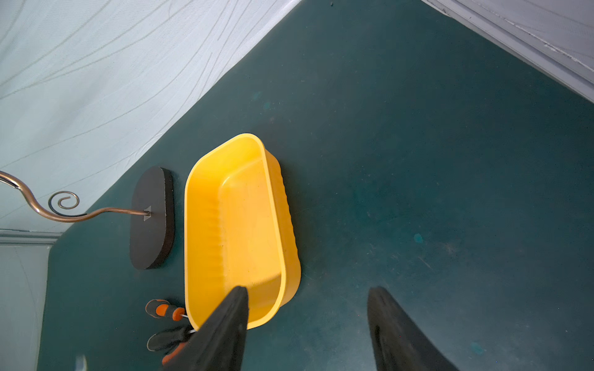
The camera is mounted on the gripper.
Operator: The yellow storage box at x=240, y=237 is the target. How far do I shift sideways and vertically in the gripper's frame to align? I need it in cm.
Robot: left by 10.2, down by 14.8
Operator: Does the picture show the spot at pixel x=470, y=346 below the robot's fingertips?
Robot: yes
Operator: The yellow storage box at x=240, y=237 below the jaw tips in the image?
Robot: no
